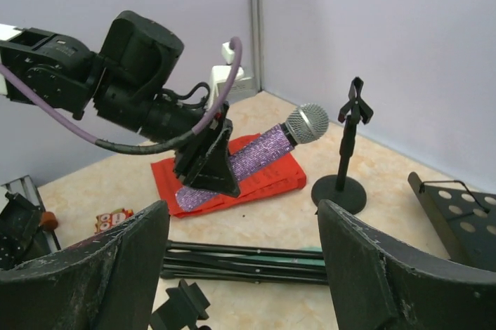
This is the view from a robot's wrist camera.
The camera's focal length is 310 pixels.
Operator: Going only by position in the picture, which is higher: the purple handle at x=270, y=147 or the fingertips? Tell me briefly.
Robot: In the picture, the purple handle at x=270, y=147 appears higher than the fingertips.
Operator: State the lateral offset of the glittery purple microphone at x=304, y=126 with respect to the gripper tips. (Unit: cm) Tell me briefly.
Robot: 7.1 cm to the right, roughly.
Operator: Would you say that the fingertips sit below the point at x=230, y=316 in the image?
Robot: No.
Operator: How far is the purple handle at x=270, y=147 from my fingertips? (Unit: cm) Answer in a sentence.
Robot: Distance is 25.6 cm.
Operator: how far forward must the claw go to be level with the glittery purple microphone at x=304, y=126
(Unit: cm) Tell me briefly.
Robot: 20.4 cm from the fingertips.
